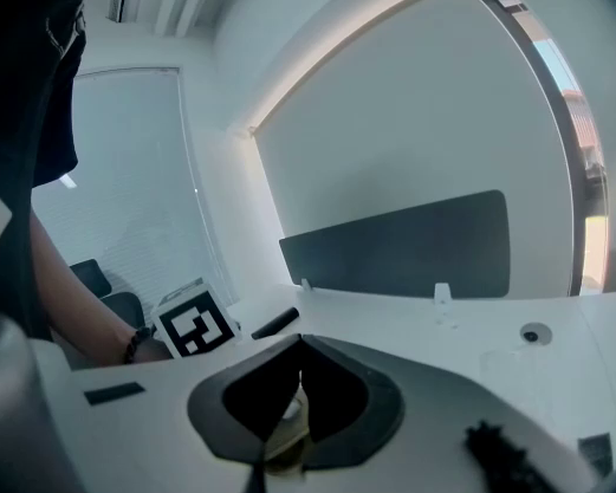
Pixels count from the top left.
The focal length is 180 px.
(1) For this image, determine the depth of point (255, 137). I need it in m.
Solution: Somewhere near 0.989 m.
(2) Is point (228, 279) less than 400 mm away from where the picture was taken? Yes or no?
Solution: no
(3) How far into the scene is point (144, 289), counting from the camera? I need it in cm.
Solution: Depth: 66.0 cm.
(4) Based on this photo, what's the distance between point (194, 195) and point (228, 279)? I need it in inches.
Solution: Around 19.2 in.
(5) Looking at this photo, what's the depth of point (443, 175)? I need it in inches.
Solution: 16.9 in.
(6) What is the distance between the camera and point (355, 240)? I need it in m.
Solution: Close to 0.530 m.
